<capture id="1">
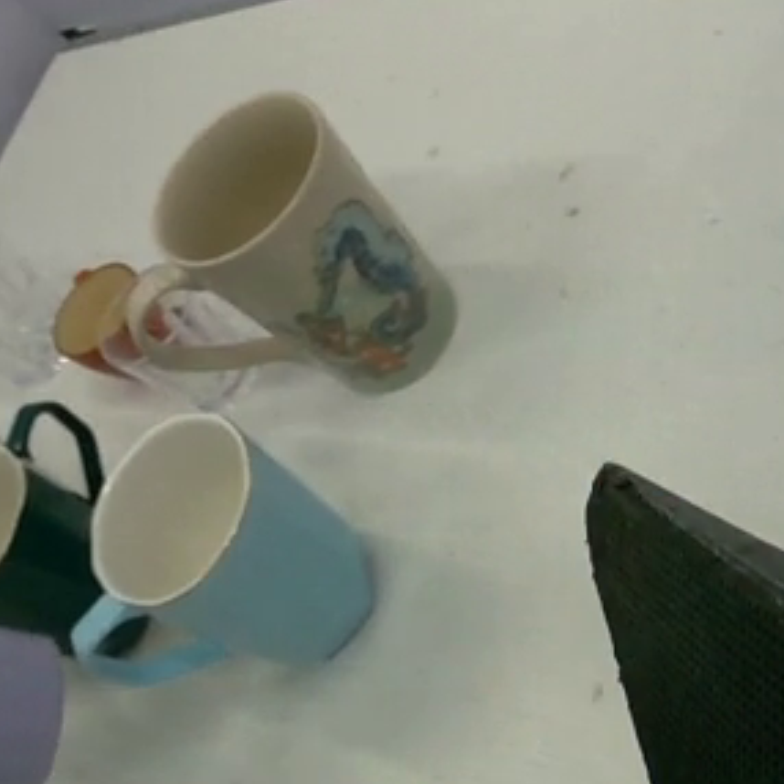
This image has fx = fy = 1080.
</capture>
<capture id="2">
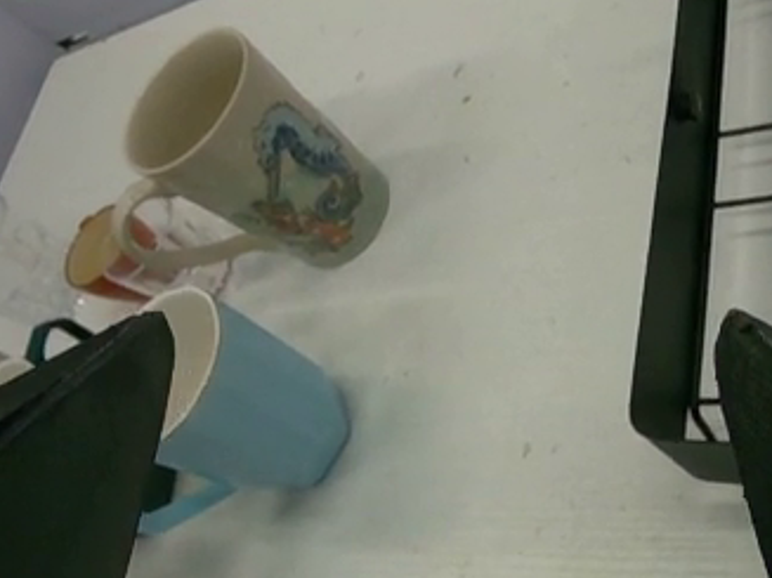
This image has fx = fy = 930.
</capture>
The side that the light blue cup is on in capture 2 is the left.
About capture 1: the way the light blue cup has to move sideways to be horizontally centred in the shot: right.
